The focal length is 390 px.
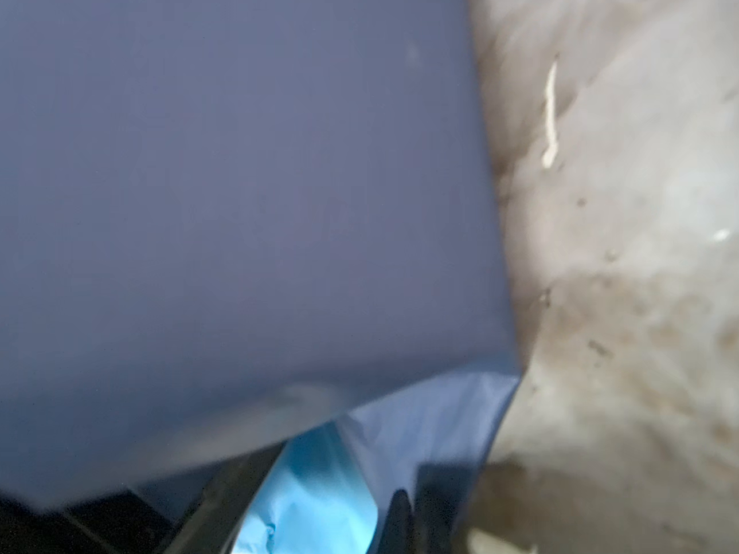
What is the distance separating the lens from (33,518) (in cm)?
11.8

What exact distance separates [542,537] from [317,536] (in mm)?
98

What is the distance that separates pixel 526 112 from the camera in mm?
75

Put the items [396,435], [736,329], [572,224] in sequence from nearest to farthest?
[736,329], [572,224], [396,435]

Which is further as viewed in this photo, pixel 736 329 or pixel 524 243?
pixel 524 243

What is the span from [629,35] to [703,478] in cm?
6.3

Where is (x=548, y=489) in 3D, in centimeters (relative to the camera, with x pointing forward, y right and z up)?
(6.6, 3.3, -3.6)

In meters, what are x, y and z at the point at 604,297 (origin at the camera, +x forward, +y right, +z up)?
(0.060, 0.039, -0.003)

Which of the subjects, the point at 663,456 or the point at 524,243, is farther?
the point at 524,243

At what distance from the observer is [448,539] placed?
73 millimetres

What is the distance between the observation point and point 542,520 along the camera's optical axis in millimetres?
67

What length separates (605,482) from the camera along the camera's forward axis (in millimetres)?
57

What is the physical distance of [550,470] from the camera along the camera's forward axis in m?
0.066

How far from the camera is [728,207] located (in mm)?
46

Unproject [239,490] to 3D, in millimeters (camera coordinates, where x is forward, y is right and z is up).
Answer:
(88, -28, -44)

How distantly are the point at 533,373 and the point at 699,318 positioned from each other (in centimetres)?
2.9

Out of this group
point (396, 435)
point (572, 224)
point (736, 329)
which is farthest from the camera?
point (396, 435)

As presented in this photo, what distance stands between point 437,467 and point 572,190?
63 mm

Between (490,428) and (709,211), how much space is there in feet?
0.170

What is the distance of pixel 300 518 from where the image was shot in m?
0.151

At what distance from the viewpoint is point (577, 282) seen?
64 mm

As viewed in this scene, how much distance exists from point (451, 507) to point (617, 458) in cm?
4.2
